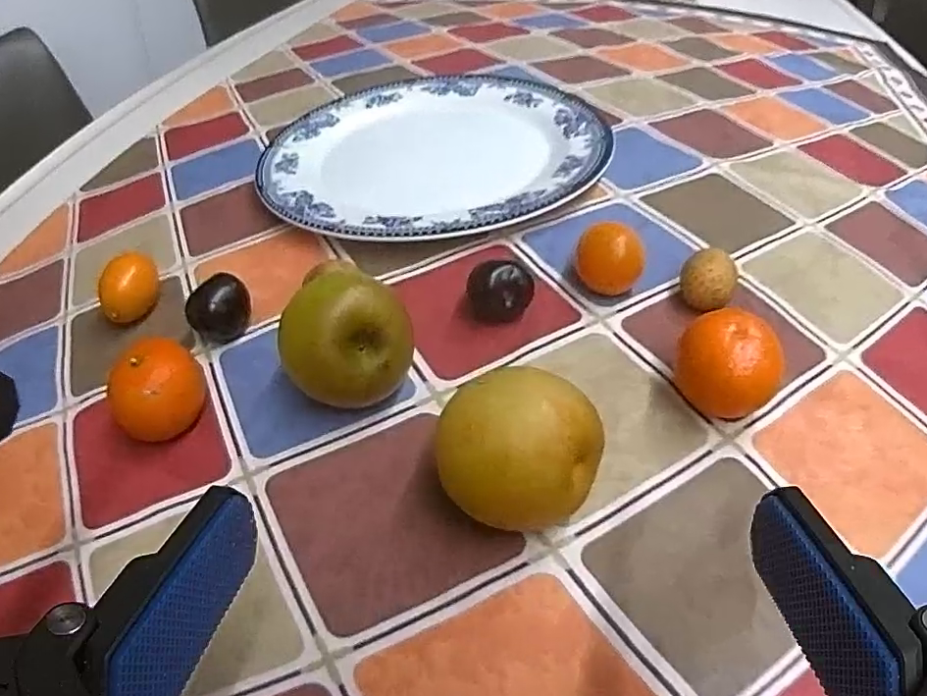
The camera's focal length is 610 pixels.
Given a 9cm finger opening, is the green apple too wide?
No

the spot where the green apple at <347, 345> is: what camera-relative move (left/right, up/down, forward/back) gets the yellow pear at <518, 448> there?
5.5cm left / 2.5cm up / 3.8cm forward

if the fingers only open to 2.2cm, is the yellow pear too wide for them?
Yes

